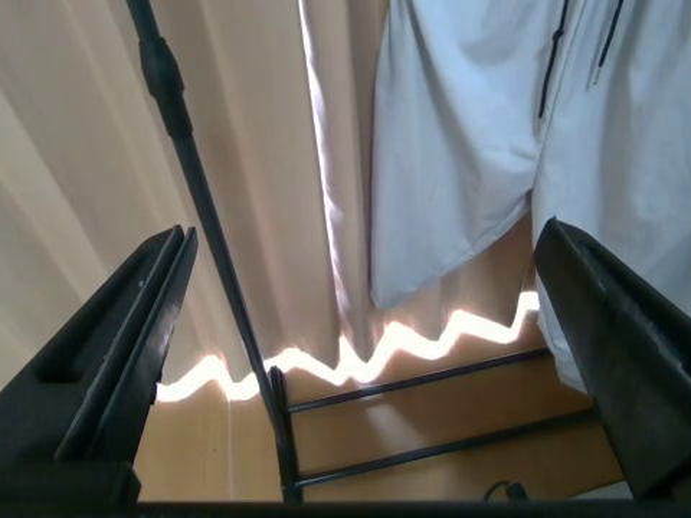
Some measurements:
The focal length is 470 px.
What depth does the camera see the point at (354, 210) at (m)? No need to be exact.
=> 0.81
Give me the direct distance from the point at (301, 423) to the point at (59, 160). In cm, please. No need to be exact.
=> 72
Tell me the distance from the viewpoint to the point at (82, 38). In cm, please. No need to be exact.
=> 60
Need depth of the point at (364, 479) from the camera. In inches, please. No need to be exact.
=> 38
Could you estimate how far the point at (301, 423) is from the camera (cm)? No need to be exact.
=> 106
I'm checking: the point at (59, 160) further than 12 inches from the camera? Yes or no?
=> yes
